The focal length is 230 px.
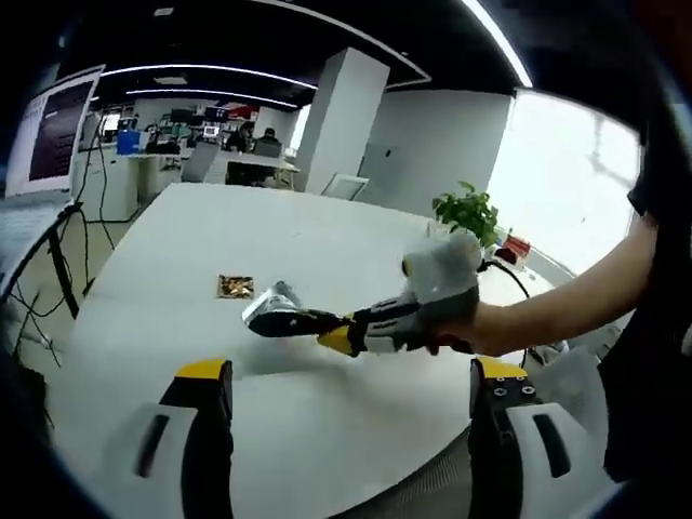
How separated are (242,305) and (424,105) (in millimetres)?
3738

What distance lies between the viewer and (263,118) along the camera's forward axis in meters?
5.28

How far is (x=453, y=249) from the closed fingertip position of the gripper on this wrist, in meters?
0.12

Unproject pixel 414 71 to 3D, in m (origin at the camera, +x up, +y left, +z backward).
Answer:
(2.874, -0.974, -2.548)

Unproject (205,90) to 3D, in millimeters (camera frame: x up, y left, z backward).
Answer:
(4620, 3989, -4008)

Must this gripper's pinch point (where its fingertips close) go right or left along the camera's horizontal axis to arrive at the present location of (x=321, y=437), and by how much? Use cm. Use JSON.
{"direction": "left", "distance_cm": 2.8}

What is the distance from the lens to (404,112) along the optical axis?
10.304ft

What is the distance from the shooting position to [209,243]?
447mm

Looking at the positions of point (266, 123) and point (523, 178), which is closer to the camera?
point (523, 178)

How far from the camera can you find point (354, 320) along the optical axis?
276 millimetres

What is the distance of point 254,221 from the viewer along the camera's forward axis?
25.29 inches

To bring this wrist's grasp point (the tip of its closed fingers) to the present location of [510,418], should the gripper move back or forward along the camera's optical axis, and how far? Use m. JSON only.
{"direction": "back", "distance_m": 0.074}

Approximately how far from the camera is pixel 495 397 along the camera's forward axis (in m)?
0.07

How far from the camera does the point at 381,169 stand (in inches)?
140.57

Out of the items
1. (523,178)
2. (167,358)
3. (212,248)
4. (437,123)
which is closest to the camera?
(167,358)

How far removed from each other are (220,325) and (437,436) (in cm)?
32.2

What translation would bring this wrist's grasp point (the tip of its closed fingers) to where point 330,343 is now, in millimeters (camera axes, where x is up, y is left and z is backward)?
(-51, 23, -138)

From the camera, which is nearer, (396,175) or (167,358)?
(167,358)

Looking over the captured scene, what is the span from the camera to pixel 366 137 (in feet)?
9.60

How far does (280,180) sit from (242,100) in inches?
162.69

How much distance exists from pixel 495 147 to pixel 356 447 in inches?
117.93

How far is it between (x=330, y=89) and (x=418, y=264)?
3.15m

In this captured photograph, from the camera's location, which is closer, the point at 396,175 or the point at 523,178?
the point at 523,178

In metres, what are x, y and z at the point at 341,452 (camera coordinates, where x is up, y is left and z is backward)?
(-0.197, 0.010, -0.171)

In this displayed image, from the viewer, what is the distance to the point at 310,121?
2.78m

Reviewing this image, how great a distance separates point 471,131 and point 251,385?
10.557 ft

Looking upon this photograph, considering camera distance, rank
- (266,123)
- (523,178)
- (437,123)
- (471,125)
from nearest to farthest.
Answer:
(523,178)
(471,125)
(437,123)
(266,123)
